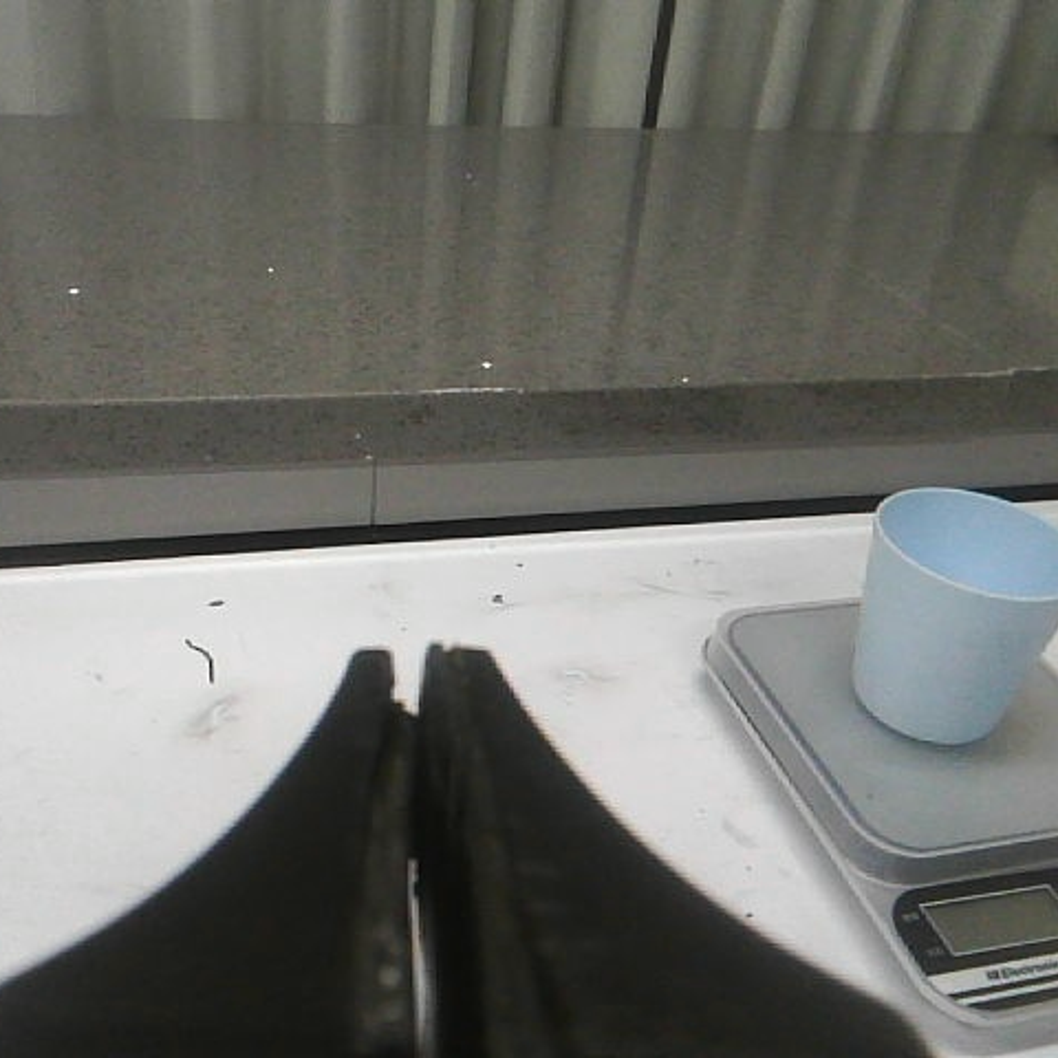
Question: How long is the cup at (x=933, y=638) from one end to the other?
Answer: My estimate is 10.1cm.

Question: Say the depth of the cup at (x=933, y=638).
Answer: Close to 40.4cm.

